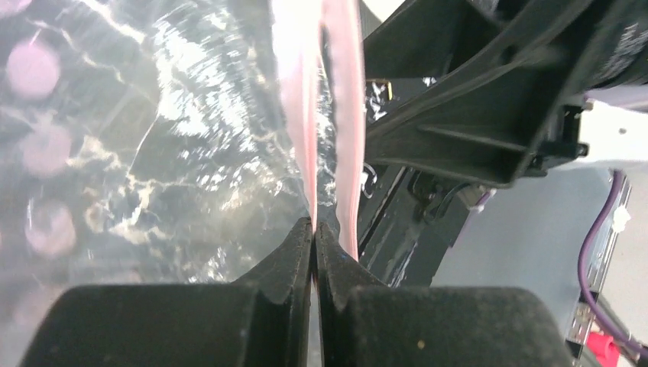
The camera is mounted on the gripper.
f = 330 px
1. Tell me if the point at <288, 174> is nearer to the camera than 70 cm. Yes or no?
Yes
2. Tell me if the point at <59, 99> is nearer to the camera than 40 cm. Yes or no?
Yes
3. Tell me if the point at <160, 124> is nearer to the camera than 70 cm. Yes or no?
Yes
